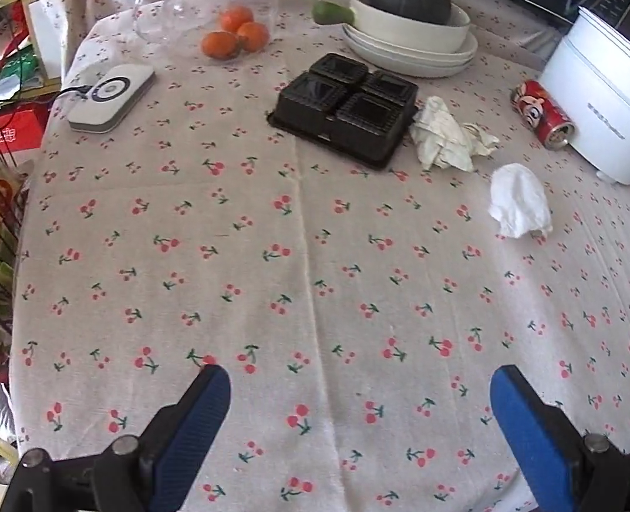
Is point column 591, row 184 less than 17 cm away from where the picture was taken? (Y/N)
N

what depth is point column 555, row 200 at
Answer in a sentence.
Measured from the camera, point column 555, row 200 is 31.3 cm away.

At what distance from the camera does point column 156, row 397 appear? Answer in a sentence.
The estimated depth of point column 156, row 397 from the camera is 18.4 cm.

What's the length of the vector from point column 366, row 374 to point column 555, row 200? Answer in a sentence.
The vector from point column 366, row 374 to point column 555, row 200 has a length of 27.6 cm.

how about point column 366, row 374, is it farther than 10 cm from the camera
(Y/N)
Y

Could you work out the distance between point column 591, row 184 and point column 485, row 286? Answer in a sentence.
Measured point to point, point column 591, row 184 and point column 485, row 286 are 26.7 cm apart.

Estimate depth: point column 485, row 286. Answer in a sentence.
The range from the camera to point column 485, row 286 is 25.6 cm.

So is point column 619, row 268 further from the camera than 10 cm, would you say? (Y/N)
Y

